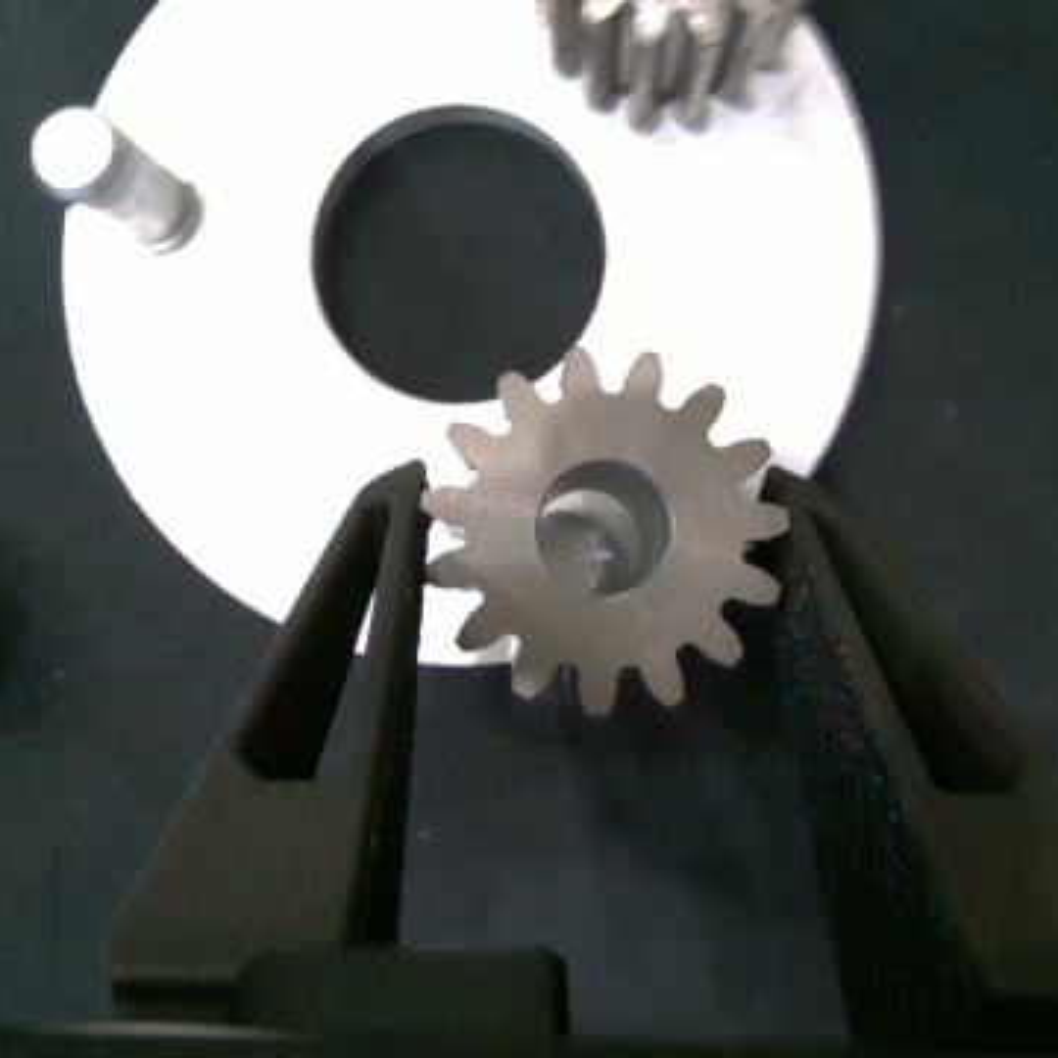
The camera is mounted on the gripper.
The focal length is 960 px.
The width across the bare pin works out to 1 centimeter.
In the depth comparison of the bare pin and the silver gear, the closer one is the silver gear.
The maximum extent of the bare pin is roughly 3 centimeters.
